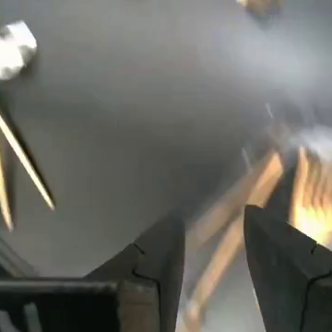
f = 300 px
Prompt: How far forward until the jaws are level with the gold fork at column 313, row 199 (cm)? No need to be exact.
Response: 10

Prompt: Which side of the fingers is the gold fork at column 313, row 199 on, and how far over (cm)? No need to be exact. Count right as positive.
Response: +8

